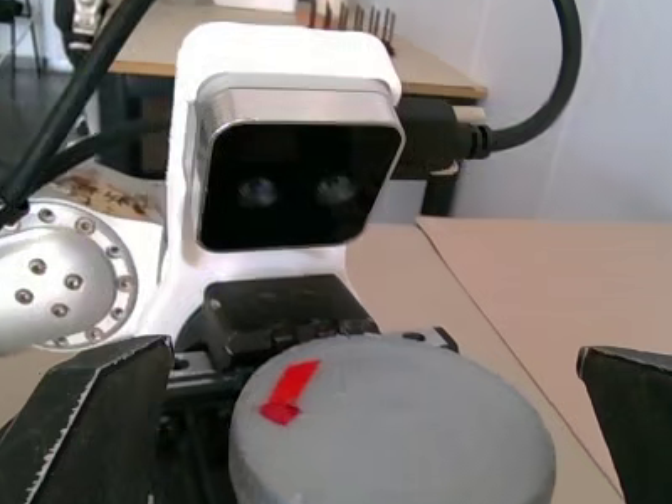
Tell me how far into the scene the spot at (147, 227) sits, measured from the camera. Roughly is fine. Reply in plain English. Approximately 9 inches.
How far away does the spot at (222, 325) sit from the point where this was shot? Roughly is fine. Reply in plain English. Around 6 inches.
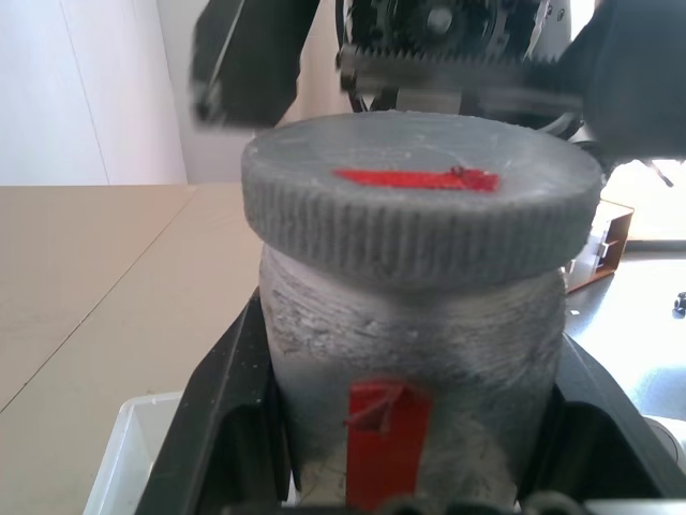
Tell me how far into the scene the spot at (358, 337) sits, measured from the camera. Roughly is fine. Reply in plain English. Approximately 2 inches.
How far away does the spot at (613, 420) sit from the point where this was shot? Roughly is fine. Reply in plain English. Around 2 inches.
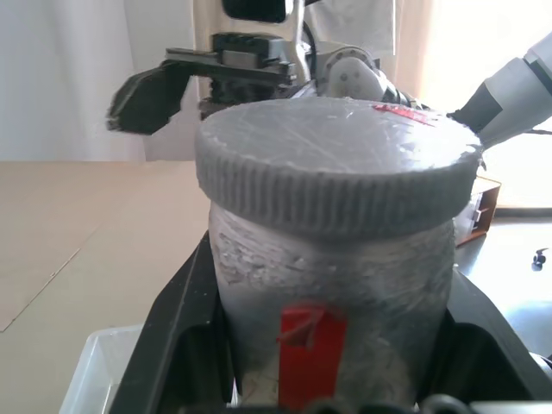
Tell me how far into the scene the spot at (124, 230) sits, measured from the camera. Roughly is fine. Reply in plain English. Approximately 18 inches.
